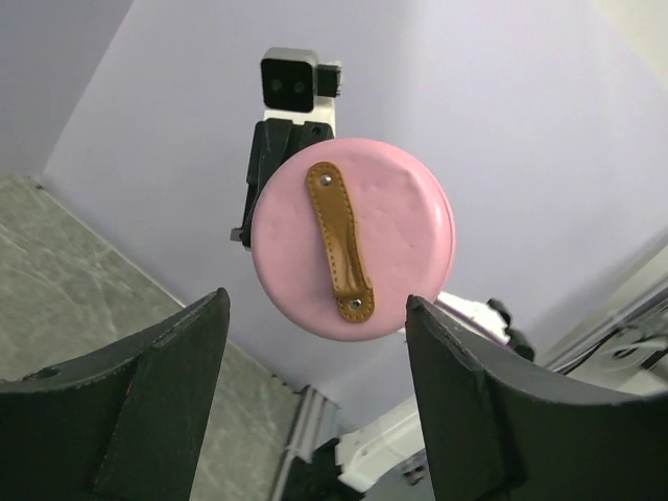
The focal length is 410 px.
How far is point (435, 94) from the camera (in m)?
0.694
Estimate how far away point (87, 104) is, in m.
0.769
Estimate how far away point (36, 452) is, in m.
0.057
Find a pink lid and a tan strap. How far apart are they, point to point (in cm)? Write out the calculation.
Pink lid: at (398, 197), depth ≈ 19.5 cm
Tan strap: at (353, 291), depth ≈ 19.3 cm
Difference in the image plane ≈ 4.9 cm
Depth difference = 19.5 − 19.3 = 0.2 cm
Straight-line distance = √(difference in the image plane² + depth difference²) = √(4.9² + 0.2²) = 4.9 cm
